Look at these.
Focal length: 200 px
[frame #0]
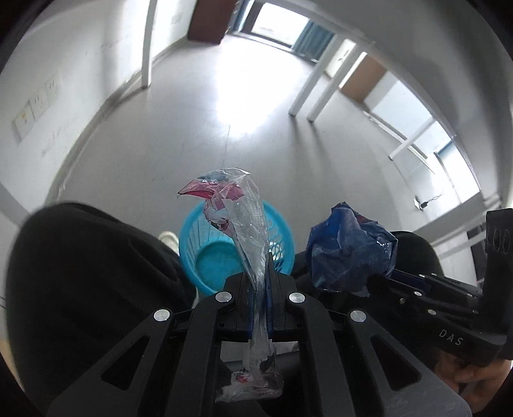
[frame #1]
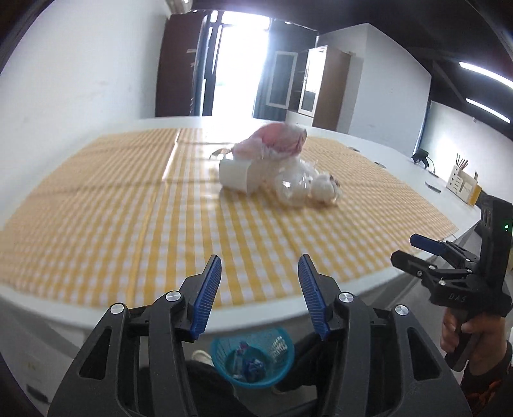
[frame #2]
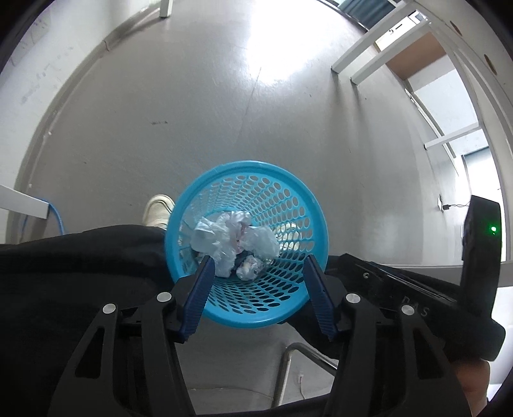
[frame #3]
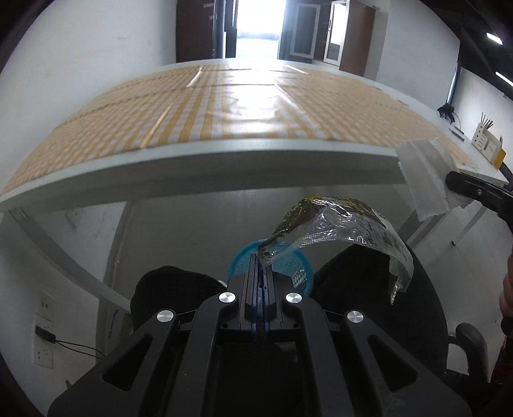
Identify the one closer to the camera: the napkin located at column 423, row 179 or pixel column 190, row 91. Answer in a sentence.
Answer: Between the napkin located at column 423, row 179 and pixel column 190, row 91, the lens is nearest to the napkin located at column 423, row 179.
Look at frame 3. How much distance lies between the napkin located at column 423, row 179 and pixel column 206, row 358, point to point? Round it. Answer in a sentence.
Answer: The actual distance between the napkin located at column 423, row 179 and pixel column 206, row 358 is close to 0.2 metres.
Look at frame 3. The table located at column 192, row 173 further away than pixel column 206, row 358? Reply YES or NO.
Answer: YES
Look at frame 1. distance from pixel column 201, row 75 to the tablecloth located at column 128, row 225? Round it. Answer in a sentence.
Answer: A straight line from pixel column 201, row 75 to the tablecloth located at column 128, row 225 would be 3.4 metres long.
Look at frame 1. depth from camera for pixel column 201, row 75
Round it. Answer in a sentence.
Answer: The distance between the lens and pixel column 201, row 75 is 2.6 metres.
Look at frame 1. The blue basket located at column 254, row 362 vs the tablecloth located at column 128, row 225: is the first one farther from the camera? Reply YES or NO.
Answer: YES
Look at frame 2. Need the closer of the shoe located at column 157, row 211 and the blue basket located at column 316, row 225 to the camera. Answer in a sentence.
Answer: Of the shoe located at column 157, row 211 and the blue basket located at column 316, row 225, the camera is closer to the blue basket.
